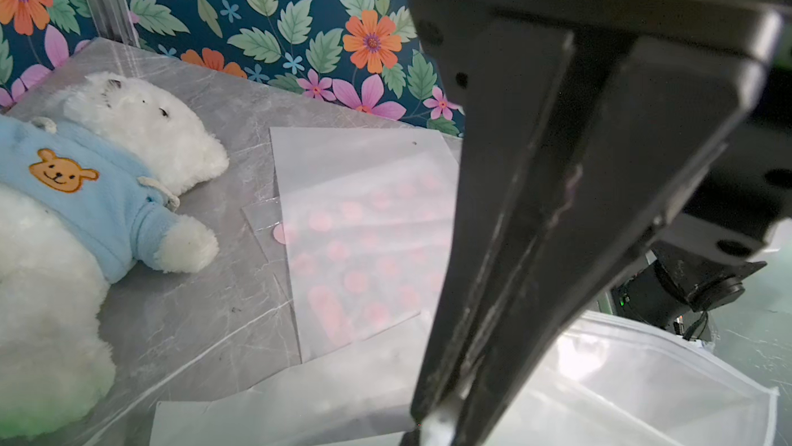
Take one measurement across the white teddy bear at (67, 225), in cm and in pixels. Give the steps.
Real size ≈ 23.9 cm
Edges: (67, 95), (67, 423)
Apparent size = 423 - 95 = 328 px
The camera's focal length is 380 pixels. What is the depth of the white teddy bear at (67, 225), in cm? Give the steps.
Distance = focal length * real size / apparent size = 380 * 23.9 / 328 = 27.7 cm
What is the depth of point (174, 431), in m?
0.284
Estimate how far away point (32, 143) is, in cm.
28.6
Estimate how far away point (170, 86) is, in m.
0.494
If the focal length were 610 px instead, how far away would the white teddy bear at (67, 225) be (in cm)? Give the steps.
Distance = focal length * real size / apparent size = 610 * 23.9 / 328 = 44.4 cm
